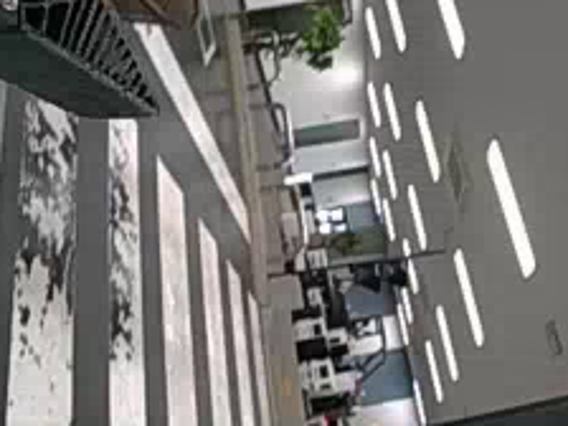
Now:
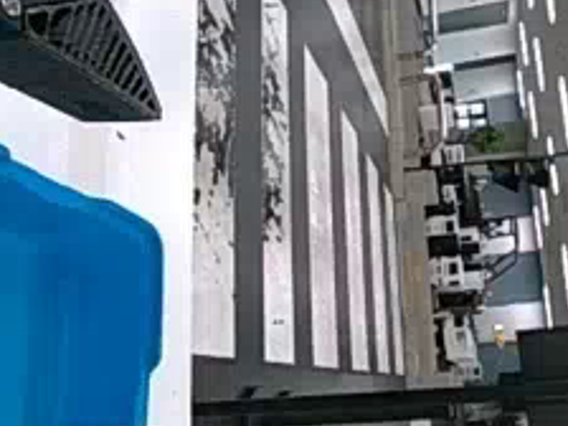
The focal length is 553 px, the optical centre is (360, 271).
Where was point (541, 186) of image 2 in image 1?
[401, 285]
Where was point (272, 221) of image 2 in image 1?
[120, 338]
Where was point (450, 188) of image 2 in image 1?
[315, 292]
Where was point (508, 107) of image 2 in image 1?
[365, 213]
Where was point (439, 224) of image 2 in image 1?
[307, 328]
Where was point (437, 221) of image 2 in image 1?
[304, 325]
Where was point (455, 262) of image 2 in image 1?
[325, 365]
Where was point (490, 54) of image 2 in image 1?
[345, 165]
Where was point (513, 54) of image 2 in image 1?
[366, 165]
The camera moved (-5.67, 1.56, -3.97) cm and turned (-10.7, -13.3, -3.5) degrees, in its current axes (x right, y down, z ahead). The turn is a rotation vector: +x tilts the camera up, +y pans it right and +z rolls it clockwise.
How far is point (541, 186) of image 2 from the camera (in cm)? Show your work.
Match in image 1: (401, 285)
Lens distortion: small
With the camera's turn undone = (401, 285) rotated by (10.7, 13.3, 3.5) degrees = (539, 186)
Shift in x = 539 - 541 = -2 px, too small to triangulate
Depth: about 696.4 cm
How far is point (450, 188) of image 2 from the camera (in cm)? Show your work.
Match in image 1: (315, 292)
Lens distortion: small
With the camera's turn undone = (315, 292) rotated by (10.7, 13.3, 3.5) degrees = (447, 189)
Shift in x = 447 - 450 = -3 px, too small to triangulate
Depth: about 729.6 cm
